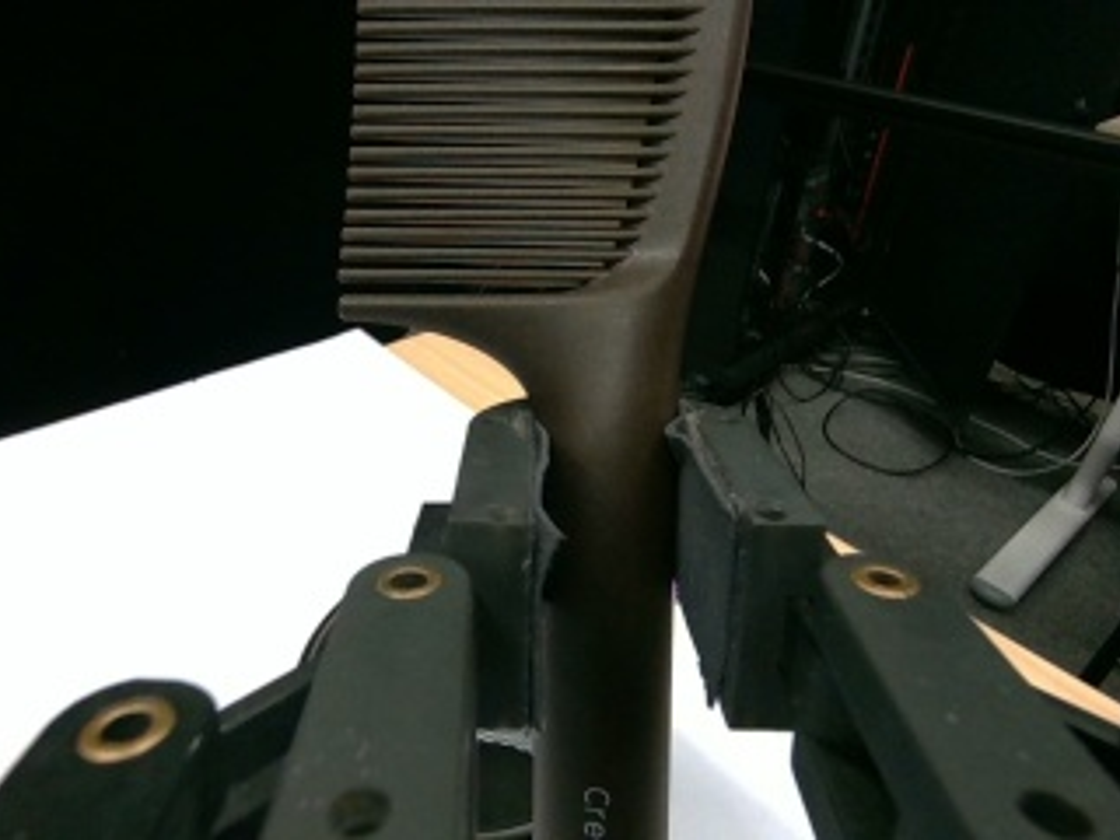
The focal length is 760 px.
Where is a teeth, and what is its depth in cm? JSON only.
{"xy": [512, 96], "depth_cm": 9.2}
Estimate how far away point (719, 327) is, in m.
1.633
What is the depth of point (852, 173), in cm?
172.1
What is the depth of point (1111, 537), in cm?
136.8
